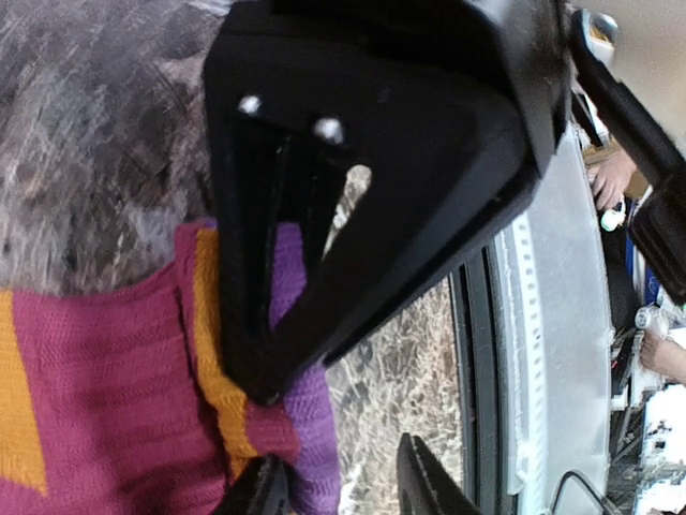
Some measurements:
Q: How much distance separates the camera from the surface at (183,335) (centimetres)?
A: 8.4 centimetres.
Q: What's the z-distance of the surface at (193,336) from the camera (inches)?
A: Somewhere near 3.2 inches.
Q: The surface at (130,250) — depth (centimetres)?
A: It's roughly 8.4 centimetres from the lens.
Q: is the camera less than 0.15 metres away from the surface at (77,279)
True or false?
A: True.
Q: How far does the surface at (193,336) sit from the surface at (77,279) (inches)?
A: Somewhere around 1.3 inches.
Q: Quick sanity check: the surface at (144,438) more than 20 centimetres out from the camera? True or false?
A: False.
